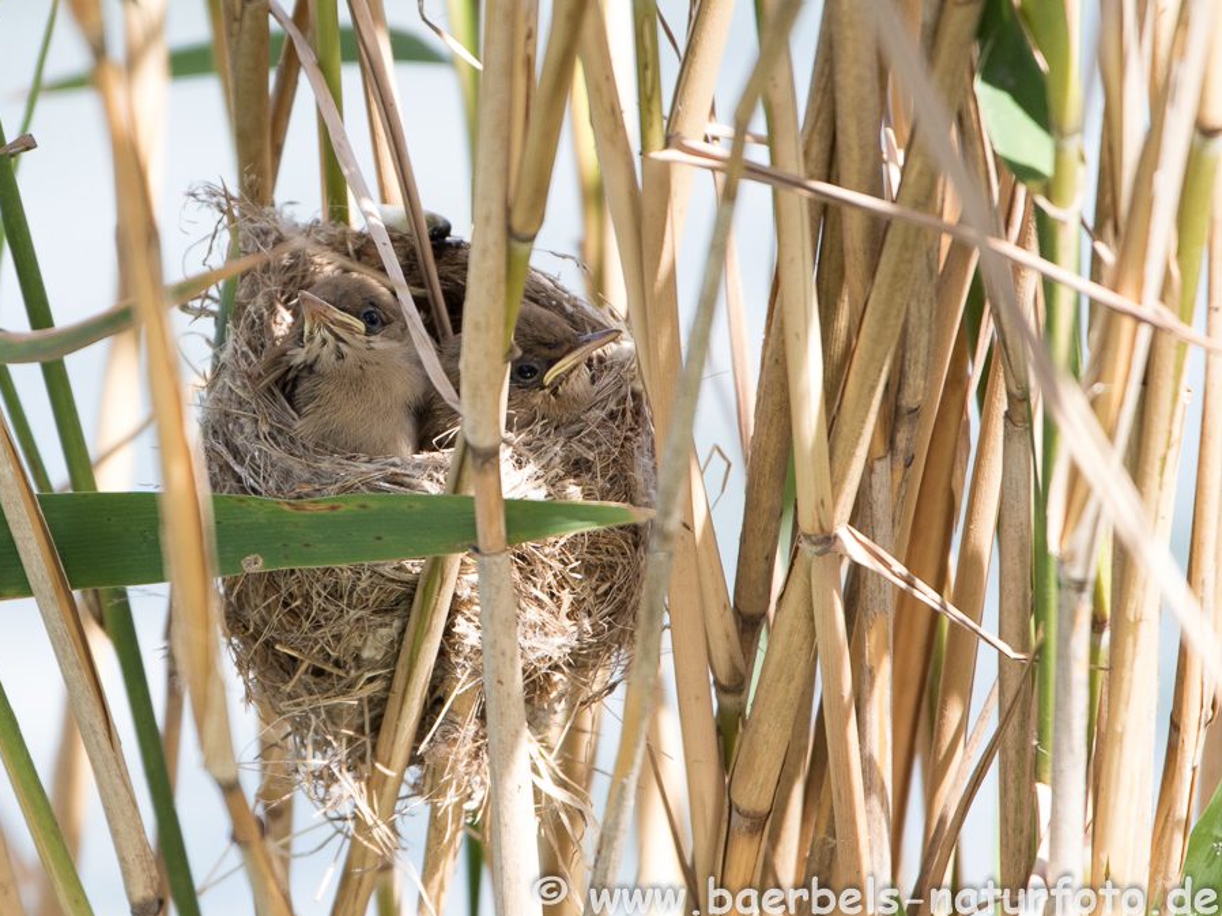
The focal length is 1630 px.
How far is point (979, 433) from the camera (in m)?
0.267
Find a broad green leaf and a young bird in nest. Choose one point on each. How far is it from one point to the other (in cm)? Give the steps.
Broad green leaf: pixel (204, 57), depth: about 33.3 cm
Young bird in nest: pixel (530, 374), depth: about 38.3 cm
Offset in the image plane: about 9.1 cm
Depth offset = 38.3 - 33.3 = 5.0 cm
Straight-line distance = sqrt(offset in the image plane^2 + depth offset^2) = sqrt(9.1^2 + 5.0^2) = 10.4 cm
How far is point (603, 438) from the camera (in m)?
0.337
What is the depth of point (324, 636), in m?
0.301
